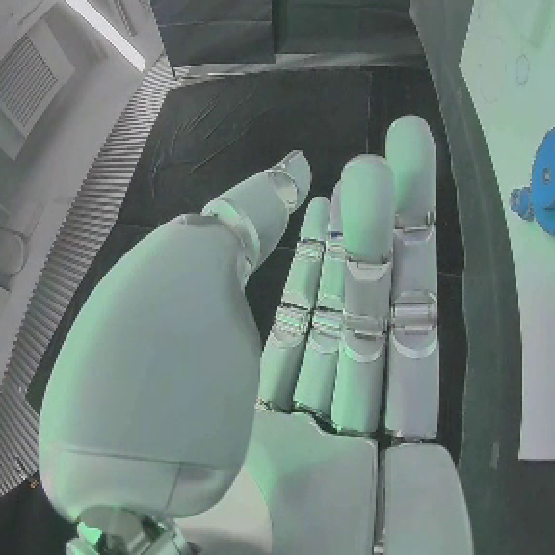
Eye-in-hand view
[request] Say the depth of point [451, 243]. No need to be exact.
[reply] Somewhere near 29 inches.
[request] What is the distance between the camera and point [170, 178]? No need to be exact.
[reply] The depth is 39 inches.
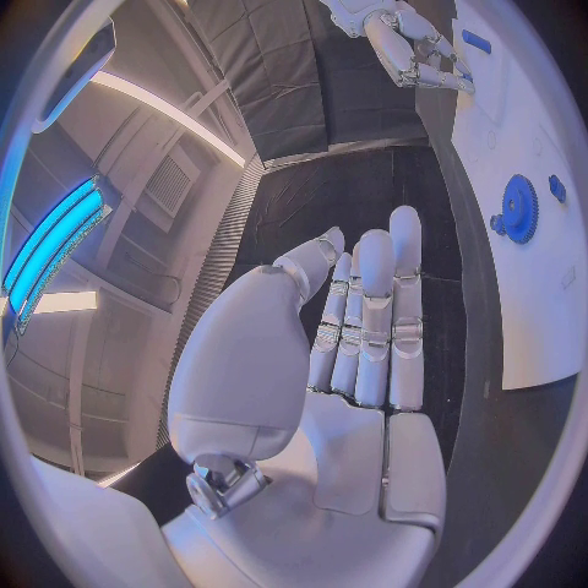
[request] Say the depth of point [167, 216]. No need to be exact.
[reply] Somewhere near 52 inches.
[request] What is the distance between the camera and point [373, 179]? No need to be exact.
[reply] The depth is 33 inches.
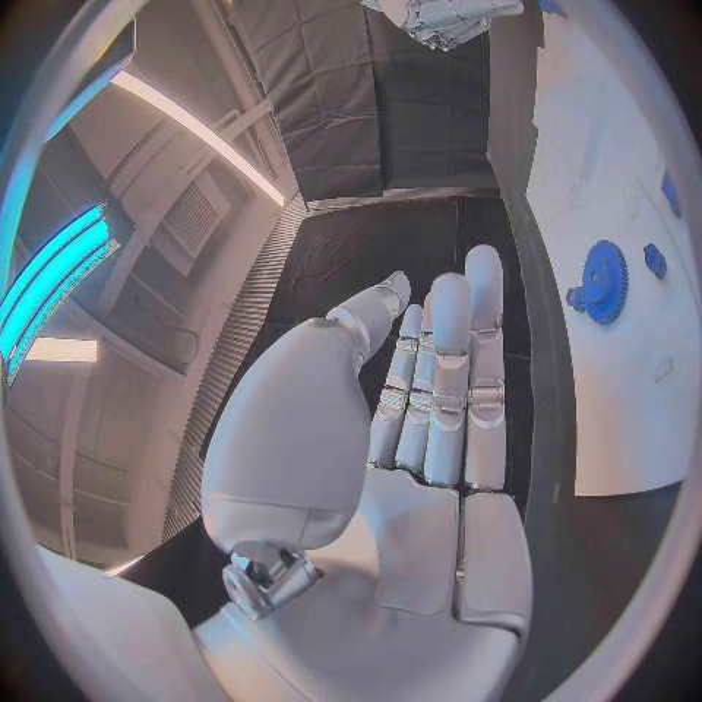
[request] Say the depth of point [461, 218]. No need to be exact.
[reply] Somewhere near 35 inches.
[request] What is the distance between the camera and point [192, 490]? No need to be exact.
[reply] The depth is 33 inches.
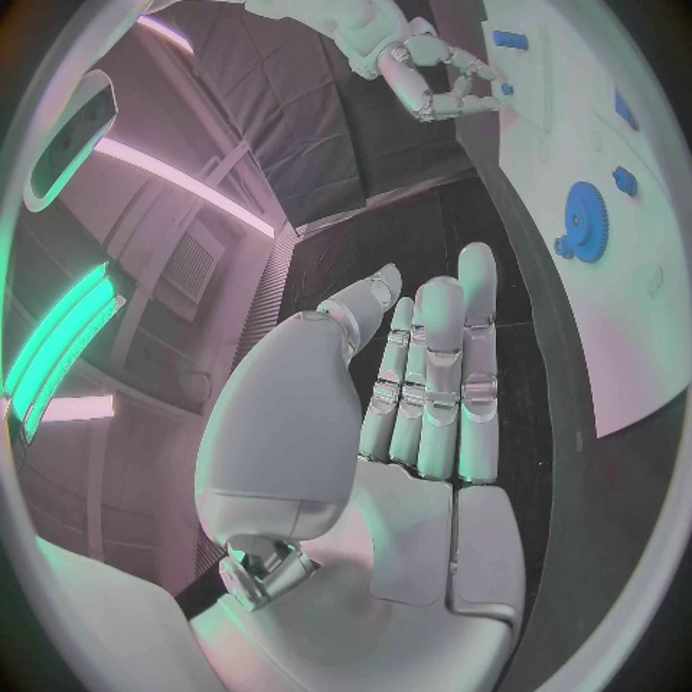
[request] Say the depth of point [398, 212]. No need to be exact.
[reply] Somewhere near 41 inches.
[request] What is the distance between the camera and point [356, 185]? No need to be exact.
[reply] The depth is 42 inches.
